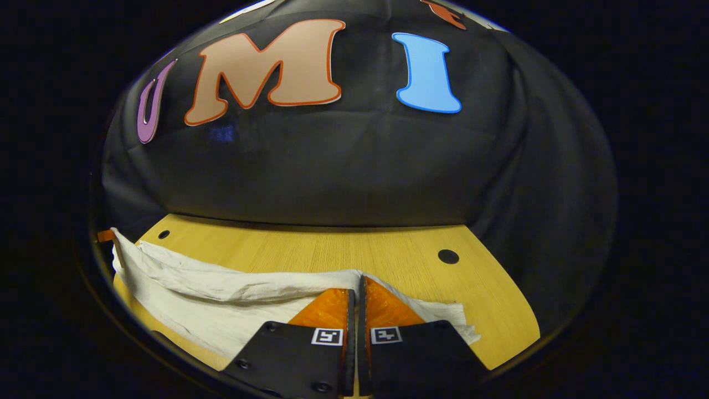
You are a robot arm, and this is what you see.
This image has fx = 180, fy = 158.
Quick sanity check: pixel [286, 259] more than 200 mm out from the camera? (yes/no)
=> yes
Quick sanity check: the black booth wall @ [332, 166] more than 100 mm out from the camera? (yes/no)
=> yes
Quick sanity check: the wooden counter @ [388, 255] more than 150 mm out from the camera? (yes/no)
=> yes
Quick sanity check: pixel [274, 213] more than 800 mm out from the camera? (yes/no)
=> no
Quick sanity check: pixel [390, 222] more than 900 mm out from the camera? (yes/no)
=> no
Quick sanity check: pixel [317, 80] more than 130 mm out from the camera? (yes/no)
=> yes
